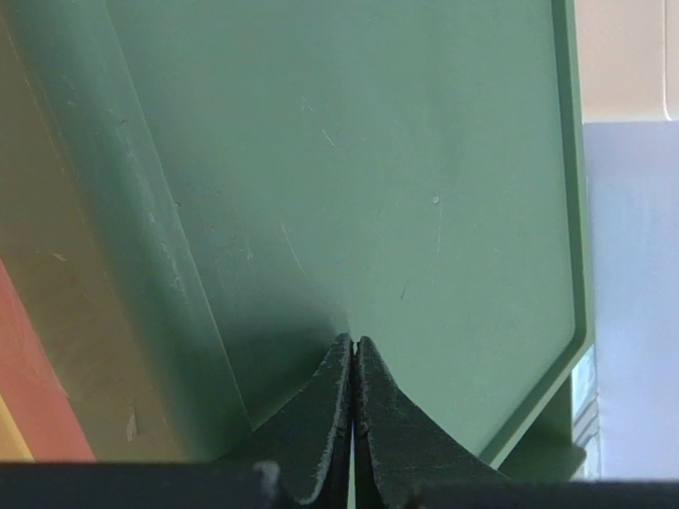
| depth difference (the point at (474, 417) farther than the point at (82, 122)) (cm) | 10.6 |
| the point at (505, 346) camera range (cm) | 21.5 |
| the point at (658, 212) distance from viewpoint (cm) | 71.6 |
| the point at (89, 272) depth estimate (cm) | 10.8 |
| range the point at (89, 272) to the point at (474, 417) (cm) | 13.8 |
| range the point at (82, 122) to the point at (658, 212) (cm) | 74.1 |
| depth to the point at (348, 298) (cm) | 15.1 |
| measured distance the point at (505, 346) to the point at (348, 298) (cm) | 8.7 |
